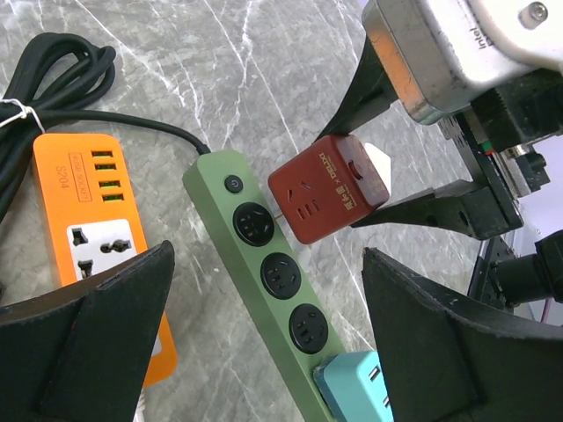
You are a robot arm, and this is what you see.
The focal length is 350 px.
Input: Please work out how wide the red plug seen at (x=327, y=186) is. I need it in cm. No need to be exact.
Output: About 7 centimetres.
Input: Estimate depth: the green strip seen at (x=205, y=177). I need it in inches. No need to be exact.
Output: About 10 inches.
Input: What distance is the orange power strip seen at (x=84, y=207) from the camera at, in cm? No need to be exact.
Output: About 20 centimetres.
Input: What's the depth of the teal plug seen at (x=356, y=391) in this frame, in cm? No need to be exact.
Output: About 21 centimetres.
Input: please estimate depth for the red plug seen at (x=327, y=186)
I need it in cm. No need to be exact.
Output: About 22 centimetres.
